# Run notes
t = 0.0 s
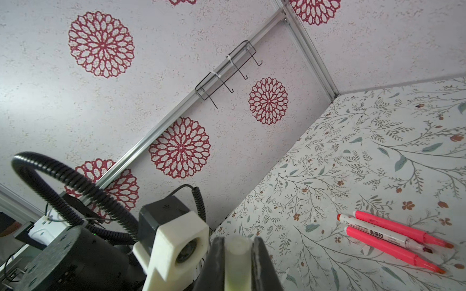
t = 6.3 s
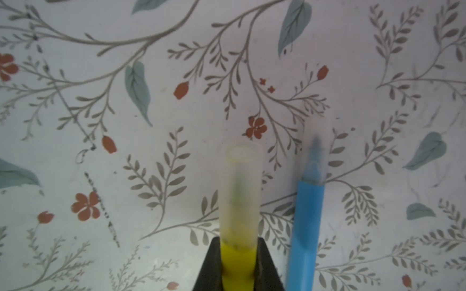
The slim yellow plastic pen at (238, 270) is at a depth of 76 millimeters.
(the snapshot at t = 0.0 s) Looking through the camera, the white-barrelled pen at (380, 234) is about 270 millimeters away.
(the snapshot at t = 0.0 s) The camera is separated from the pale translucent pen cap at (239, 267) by 85 millimeters.
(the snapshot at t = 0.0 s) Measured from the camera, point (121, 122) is 582 millimeters away.
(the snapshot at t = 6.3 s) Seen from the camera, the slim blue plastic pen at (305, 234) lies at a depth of 104 millimeters.
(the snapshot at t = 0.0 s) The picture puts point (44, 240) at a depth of 313 millimeters.
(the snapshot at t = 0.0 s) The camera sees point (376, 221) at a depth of 289 millimeters.
